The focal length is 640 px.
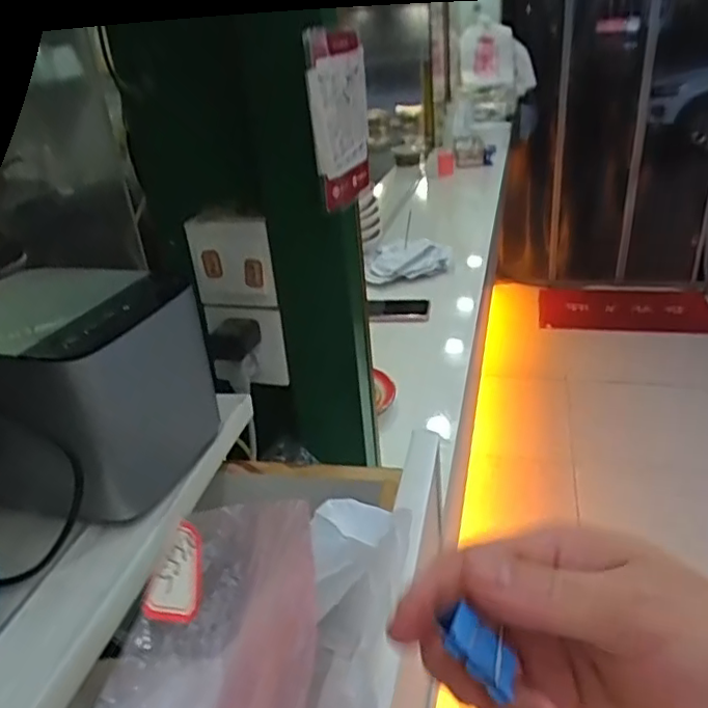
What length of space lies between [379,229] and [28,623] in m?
1.22

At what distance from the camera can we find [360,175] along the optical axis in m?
0.59

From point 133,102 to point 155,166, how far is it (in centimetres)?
6.3

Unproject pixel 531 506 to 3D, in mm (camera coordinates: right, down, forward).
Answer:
(590, 507, 2121)

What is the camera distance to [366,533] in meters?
0.32

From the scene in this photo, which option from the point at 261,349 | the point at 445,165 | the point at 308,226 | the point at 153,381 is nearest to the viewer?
the point at 153,381

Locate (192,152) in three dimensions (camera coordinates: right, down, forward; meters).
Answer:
(-0.158, -0.198, 0.624)

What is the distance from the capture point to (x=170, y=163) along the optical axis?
2.108 feet

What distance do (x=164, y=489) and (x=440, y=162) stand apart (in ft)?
6.71

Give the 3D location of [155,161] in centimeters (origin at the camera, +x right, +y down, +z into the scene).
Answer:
(-20.3, -19.7, 64.9)

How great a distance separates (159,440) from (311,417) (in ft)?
0.93

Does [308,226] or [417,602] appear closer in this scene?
[417,602]

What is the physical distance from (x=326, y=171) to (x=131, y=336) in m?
0.24

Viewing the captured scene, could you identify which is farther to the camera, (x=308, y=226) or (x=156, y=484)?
(x=308, y=226)

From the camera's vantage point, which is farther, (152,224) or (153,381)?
(152,224)

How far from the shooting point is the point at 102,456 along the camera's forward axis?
37.3 cm

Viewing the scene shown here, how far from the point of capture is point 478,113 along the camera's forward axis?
8.989 ft

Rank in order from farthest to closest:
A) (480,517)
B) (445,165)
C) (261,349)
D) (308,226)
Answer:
(445,165) → (480,517) → (261,349) → (308,226)

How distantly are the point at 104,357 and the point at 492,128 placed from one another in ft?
8.61

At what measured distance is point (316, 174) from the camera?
53.9 centimetres

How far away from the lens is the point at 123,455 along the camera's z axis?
0.38 metres

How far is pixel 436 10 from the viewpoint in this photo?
2.59m

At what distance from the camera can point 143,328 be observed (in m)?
0.39
